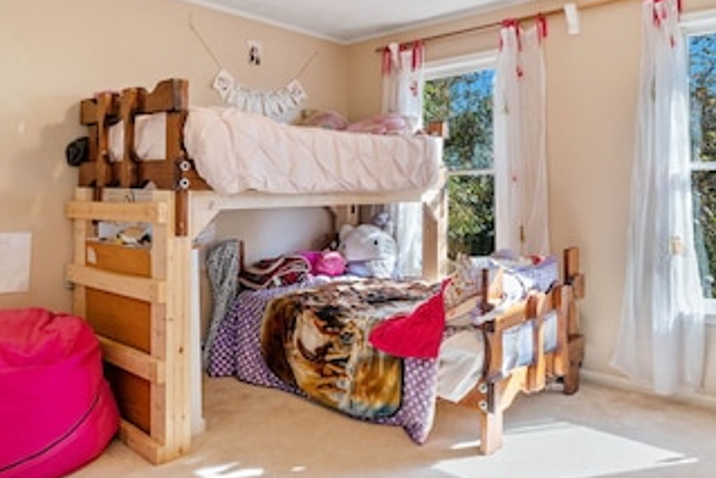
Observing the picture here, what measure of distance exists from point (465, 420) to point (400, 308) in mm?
653

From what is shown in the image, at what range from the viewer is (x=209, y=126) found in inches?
96.8

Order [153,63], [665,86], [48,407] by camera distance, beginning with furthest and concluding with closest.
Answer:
[153,63] → [665,86] → [48,407]

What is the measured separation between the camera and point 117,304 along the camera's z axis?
2.81 m

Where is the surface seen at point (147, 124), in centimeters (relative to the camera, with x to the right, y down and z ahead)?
(-99, -56, 269)

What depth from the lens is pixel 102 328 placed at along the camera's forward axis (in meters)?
2.94

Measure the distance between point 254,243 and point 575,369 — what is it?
2.32 metres

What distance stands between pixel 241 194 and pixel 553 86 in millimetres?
2024

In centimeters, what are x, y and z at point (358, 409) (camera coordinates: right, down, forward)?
(2, 85, 283)

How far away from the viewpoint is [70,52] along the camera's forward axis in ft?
10.2

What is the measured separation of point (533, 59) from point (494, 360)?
1.98 meters

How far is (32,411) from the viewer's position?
2276 mm

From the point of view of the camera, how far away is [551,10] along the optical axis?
3238 mm

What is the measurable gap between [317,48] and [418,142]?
5.18ft

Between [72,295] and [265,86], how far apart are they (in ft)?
6.19

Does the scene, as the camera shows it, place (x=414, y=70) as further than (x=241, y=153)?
Yes

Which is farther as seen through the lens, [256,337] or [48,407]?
[256,337]

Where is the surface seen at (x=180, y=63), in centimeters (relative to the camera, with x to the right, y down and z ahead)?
(-111, -114, 353)

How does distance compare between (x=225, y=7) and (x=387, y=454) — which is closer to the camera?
(x=387, y=454)

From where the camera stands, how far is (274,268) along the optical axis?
145 inches

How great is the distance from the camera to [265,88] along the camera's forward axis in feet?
13.2

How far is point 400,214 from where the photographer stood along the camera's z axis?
413 cm

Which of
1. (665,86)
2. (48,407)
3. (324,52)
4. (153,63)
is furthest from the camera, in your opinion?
(324,52)
